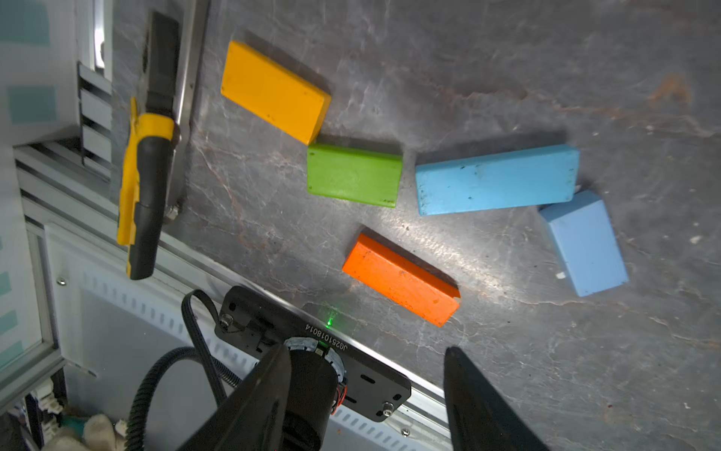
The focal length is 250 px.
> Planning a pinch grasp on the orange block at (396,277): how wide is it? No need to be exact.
3 cm or so.
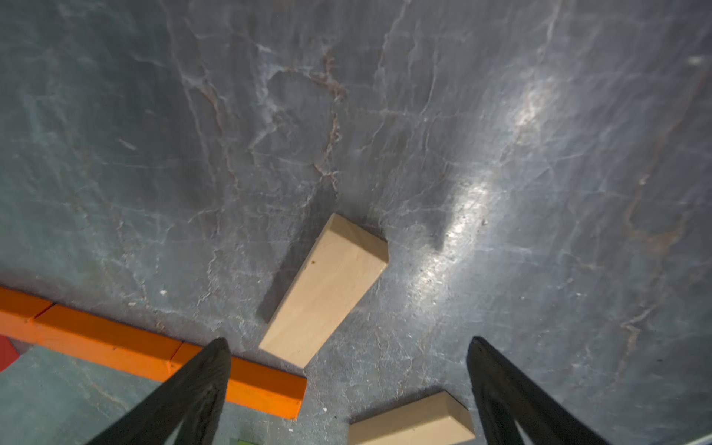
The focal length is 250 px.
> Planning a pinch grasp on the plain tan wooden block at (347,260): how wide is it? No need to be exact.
3 cm or so.
